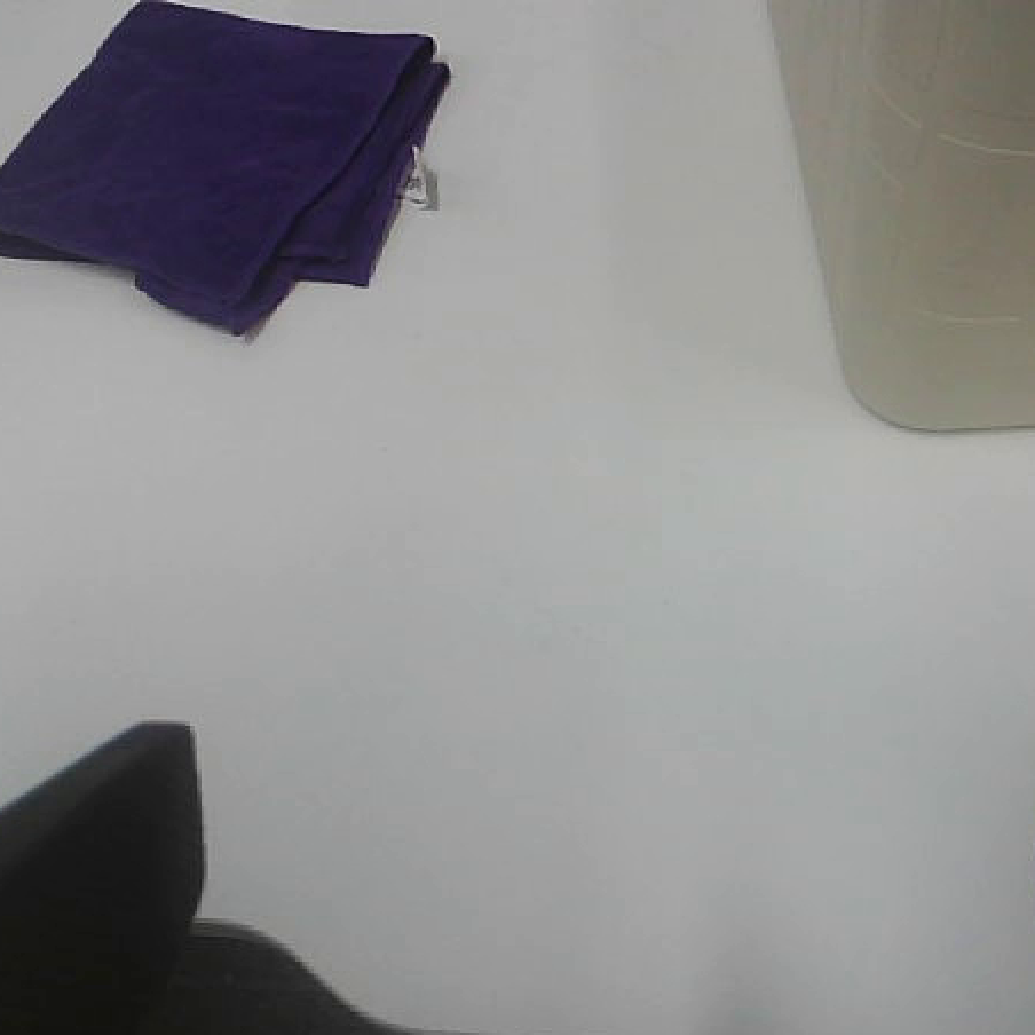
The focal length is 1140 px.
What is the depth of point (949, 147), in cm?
30.2
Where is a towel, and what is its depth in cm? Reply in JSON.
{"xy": [225, 154], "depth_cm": 47.9}
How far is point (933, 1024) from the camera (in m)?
0.305
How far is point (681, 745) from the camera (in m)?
0.350
